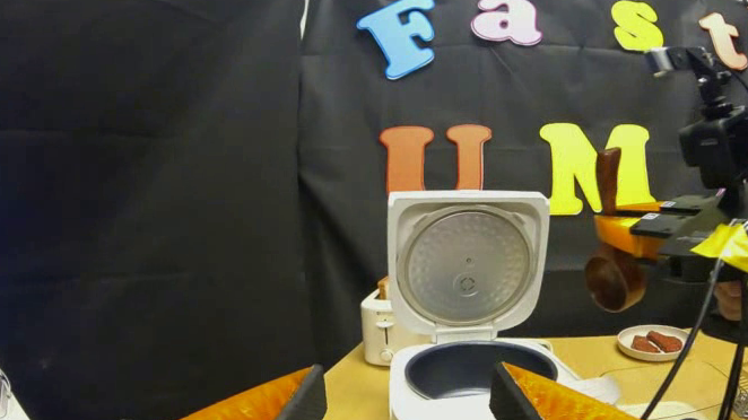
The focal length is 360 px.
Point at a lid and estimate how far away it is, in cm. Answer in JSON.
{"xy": [466, 233], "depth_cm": 47.3}
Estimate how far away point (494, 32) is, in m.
0.984
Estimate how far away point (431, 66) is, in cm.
102.7
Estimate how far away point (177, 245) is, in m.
0.671
